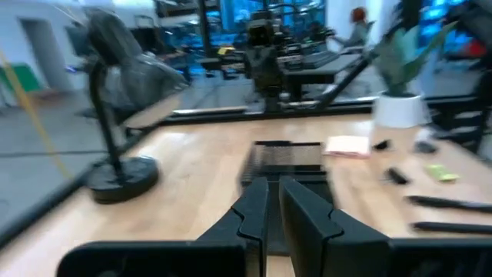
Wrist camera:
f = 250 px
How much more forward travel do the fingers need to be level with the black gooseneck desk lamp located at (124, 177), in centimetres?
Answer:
30.1 cm along the approach axis.
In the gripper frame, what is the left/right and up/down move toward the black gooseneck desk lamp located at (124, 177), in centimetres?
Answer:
It's 23.5 cm to the left and 15.9 cm down in the gripper's frame.
